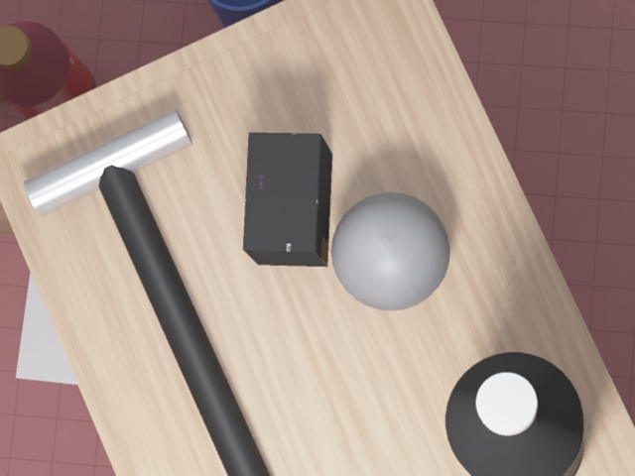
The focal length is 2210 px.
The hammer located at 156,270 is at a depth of 1.42 m.
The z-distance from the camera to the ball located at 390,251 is 1.35 m.
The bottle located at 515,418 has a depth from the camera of 1.10 m.
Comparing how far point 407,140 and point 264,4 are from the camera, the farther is point 264,4.
